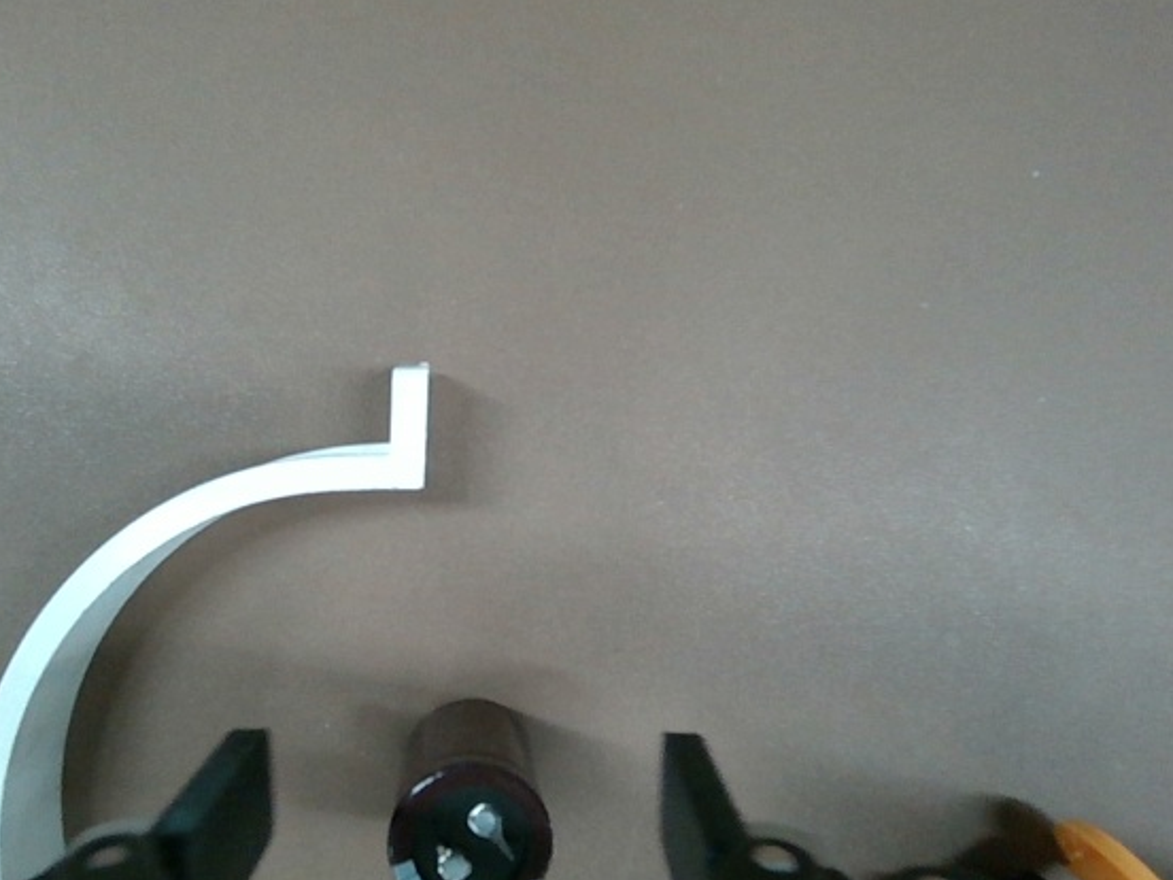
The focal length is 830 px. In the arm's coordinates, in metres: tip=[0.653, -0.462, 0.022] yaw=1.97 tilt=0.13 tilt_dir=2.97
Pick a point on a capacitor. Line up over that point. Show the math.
Capacitor: at (470, 834)
Going straight down, the gripper lands at: (465, 792)
Offset right in the image ≈ 0.001 m
Offset up in the image ≈ -0.003 m
Image right, in the arm's axes = (cos(yaw), sin(yaw)) = (cos(1.97), sin(1.97)) = (-0.389, 0.921)
Image up, in the arm's axes = (-sin(yaw), cos(yaw)) = (-0.921, -0.389)
Move = offset right × image right + offset up × image up = 0.001 × (-0.389, 0.921) + (-0.003) × (-0.921, -0.389) = (0.002, 0.002) m
Goal = tip + move = (0.653, -0.462) + (0.002, 0.002) = (0.655, -0.460) m
Distance to move = √(0.002² + 0.002²) = 0.003 m
Lined up to begin with (within 0.02 m)? 0.003 < 0.02, so yes
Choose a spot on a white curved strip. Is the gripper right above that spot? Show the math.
White curved strip: at (15, 838)
Going straight down, the gripper lands at: (465, 792)
Offset right in the image ≈ -0.093 m
Offset up in the image ≈ -0.010 m
Image right, in the arm's axes = (cos(yaw), sin(yaw)) = (cos(1.97), sin(1.97)) = (-0.389, 0.921)
Image up, in the arm's axes = (-sin(yaw), cos(yaw)) = (-0.921, -0.389)
Move = offset right × image right + offset up × image up = -0.093 × (-0.389, 0.921) + (-0.010) × (-0.921, -0.389) = (0.045, -0.082) m
Goal = tip + move = (0.653, -0.462) + (0.045, -0.082) = (0.698, -0.544) m
Distance to move = √(0.045² + (-0.082)²) = 0.094 m
Lined up (within 0.02 m)? 0.094 ≥ 0.02, so no
